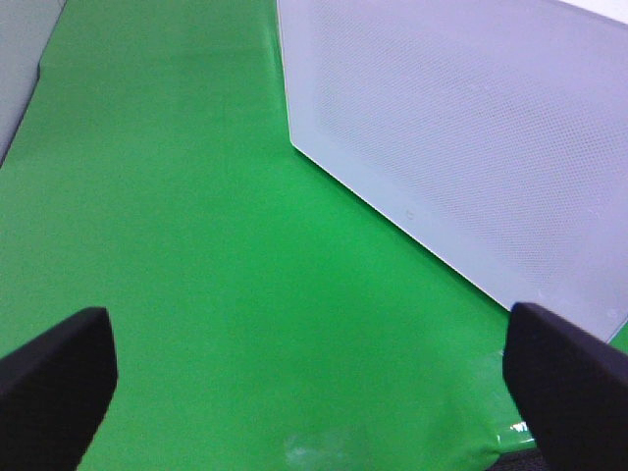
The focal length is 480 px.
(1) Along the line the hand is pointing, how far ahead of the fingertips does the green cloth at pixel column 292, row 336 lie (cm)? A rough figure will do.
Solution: 23cm
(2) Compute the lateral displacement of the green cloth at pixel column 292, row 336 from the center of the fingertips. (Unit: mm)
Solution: left by 12mm
